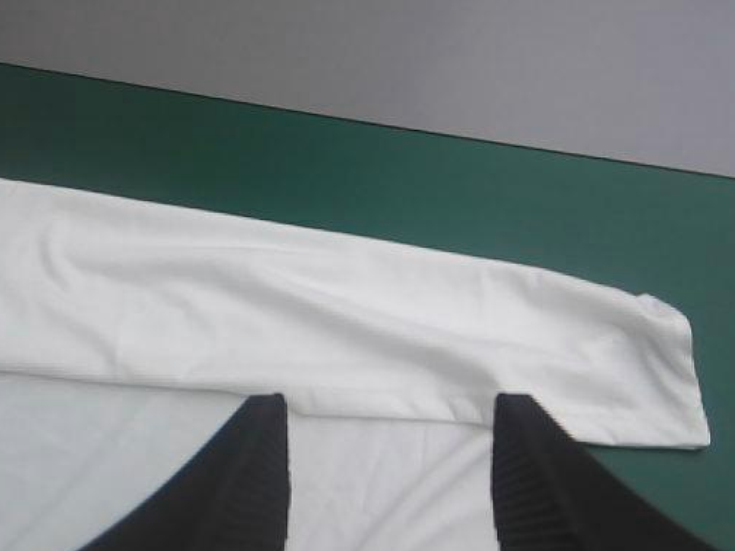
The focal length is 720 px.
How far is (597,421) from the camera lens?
1.453ft

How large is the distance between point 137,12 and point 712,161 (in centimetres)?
51.6

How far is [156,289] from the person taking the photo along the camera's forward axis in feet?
1.64

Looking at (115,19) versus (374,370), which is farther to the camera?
(115,19)

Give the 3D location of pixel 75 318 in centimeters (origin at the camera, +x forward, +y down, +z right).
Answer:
(49.2, 2.9, -19.7)

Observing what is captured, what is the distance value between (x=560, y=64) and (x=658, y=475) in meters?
0.34

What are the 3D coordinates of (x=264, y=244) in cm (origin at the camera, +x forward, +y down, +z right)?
(51.5, -2.3, -7.4)

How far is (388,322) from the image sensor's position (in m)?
0.47

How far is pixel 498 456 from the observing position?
11.6 cm

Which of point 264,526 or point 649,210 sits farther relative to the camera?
point 649,210

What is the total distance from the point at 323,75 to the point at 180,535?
0.57 metres

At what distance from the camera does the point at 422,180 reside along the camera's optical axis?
543 mm

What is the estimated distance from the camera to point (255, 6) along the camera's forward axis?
0.67m

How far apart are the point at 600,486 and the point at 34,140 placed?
23.58 inches

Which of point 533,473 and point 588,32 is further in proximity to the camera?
point 588,32

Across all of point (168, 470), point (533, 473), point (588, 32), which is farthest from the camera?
point (588, 32)

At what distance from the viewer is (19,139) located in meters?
0.59

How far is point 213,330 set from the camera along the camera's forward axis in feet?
1.59

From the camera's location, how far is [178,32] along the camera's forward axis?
653 mm

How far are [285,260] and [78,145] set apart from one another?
213mm

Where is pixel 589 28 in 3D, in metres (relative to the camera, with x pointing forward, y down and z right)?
(0.620, -0.214, 0.193)

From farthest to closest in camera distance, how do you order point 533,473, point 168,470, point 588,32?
point 588,32, point 168,470, point 533,473

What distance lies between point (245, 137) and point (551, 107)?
0.25 meters
